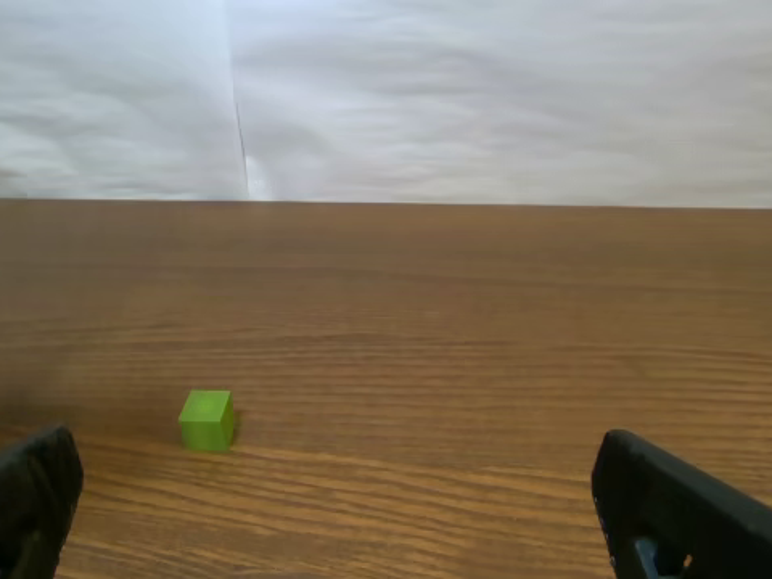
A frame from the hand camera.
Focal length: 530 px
is the green cube at column 205, row 418 thinner than 0.06 m across
Return a boolean.
true

Depth of the green cube at column 205, row 418 from the viewer?
0.321 m

